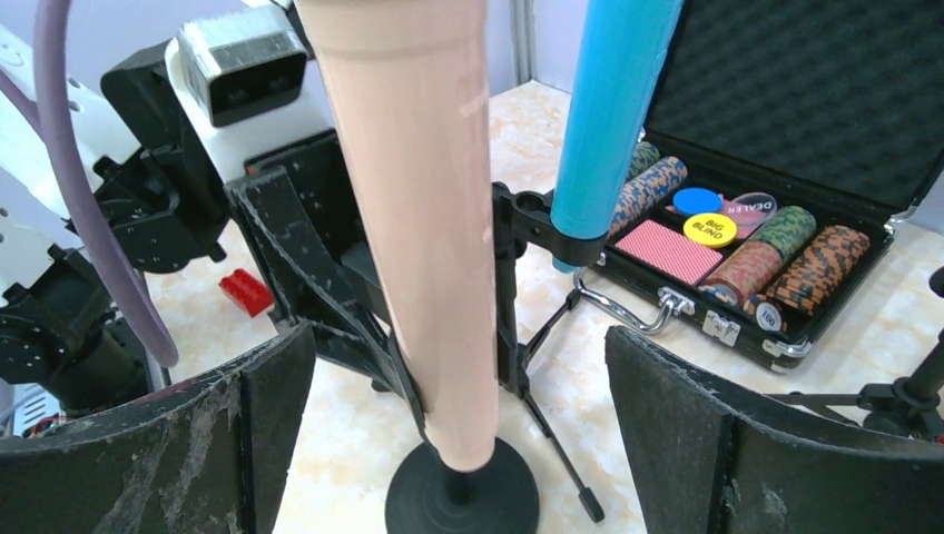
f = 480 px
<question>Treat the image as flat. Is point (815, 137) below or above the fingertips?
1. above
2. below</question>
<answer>1</answer>
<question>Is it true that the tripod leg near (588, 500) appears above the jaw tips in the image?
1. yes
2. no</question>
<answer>2</answer>
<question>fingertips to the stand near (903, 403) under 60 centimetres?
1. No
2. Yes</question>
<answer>2</answer>
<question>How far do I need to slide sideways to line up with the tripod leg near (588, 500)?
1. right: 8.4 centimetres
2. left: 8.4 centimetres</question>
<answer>1</answer>
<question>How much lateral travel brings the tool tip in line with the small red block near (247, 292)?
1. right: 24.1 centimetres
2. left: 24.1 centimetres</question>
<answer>2</answer>
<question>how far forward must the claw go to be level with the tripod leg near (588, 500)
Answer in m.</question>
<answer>0.011 metres</answer>
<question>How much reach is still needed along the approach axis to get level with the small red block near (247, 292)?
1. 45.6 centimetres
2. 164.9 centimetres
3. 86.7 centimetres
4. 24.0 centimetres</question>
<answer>4</answer>
